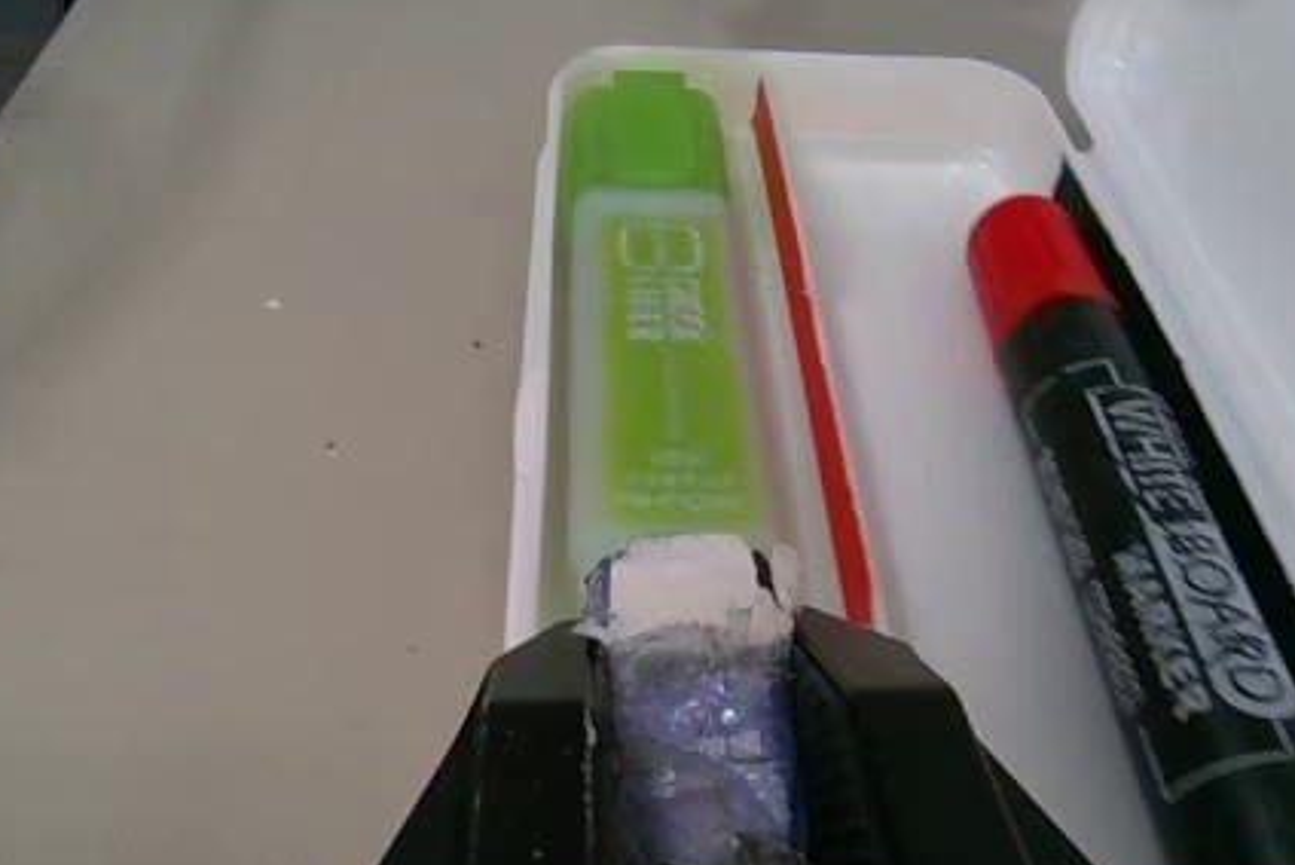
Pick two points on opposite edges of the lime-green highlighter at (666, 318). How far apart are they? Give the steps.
Physical size ≈ 2.6 cm
Edges: (566, 331), (745, 308)
Size in the image = √((745 − 566)² + (331 − 308)²) = 180 px
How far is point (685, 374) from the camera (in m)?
0.159
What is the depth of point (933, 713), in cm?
7.5
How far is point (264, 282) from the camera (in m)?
0.202
